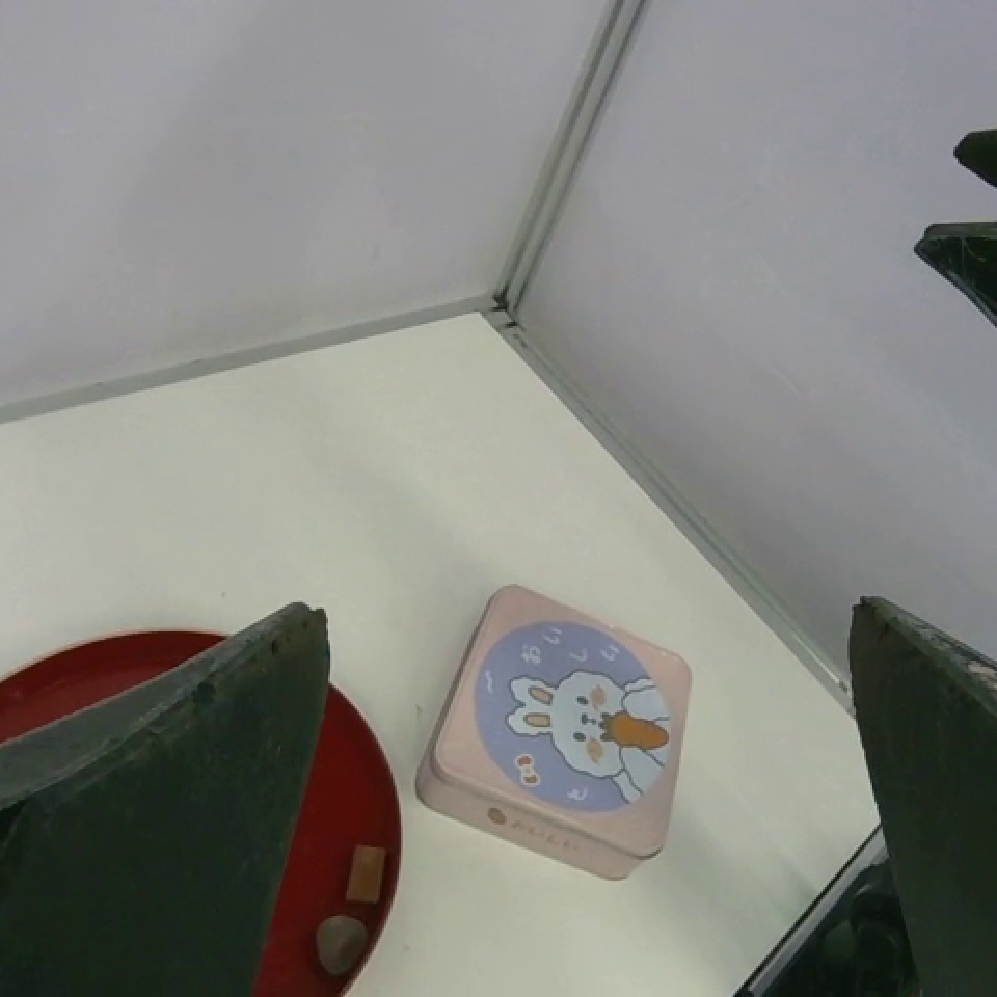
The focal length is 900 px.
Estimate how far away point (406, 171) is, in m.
0.872
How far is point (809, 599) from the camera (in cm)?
95.3
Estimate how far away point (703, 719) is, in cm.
81.2
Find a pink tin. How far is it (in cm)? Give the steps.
Position in the image: (549, 767)
Edge pixels: (454, 689), (676, 778)
Size in pixels = √((676 - 454)² + (778 - 689)²) = 239 px
Physical size ≈ 18.3 cm
Depth = focal length × physical size / size in pixels = 900 × 18.3 / 239 = 68.9 cm
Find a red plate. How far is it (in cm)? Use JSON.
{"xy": [96, 669], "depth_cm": 62.6}
